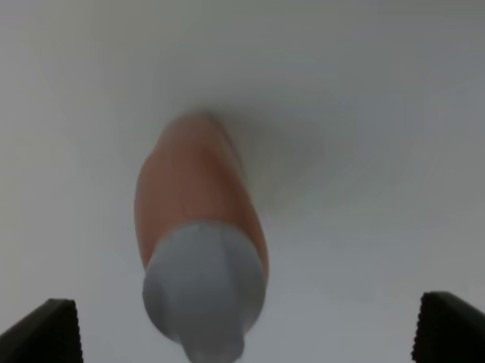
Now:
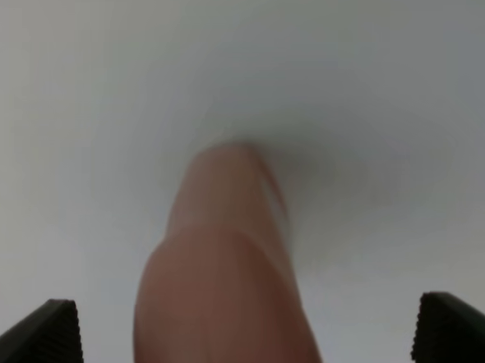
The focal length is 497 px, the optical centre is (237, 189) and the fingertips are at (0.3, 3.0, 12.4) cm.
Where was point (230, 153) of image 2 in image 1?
[194, 120]
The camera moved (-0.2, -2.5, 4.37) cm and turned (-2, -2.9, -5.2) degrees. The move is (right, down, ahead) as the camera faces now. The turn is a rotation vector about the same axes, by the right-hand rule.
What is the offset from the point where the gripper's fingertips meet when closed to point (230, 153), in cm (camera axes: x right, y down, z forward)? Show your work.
Same point in image 1: (194, 120)
Lens distortion: small
Corrected for the turn = (194, 120) rotated by (2, 2.9, 5.2) degrees = (226, 100)
Parallax in y = 100 - 153 = -53 px
Pixels from centre = 100 - 189 = -89 px
Depth = (focal length * move down - pixels from centre * move ahead) / parallax = (497 * (-2.5) - (-89) * 4.37) / (-53) = (-1242.5 - (-388.93)) / (-53) = -853.57 / (-53) = 16.1 cm
Right of the camera = (x - centre x) * depth / focal length = (230 - 237) * 16.1 / 497 = -0.2 cm
Down from the camera = (y - centre y) * depth / focal length = (153 - 189) * 16.1 / 497 = -1.2 cm
Offset = (right, down, depth) - fingertips = (-0.2, -1.2, 16.1) - (0.3, 3.0, 12.4) = (-0.5, -4.2, 3.7) cm
Between the fingers? no
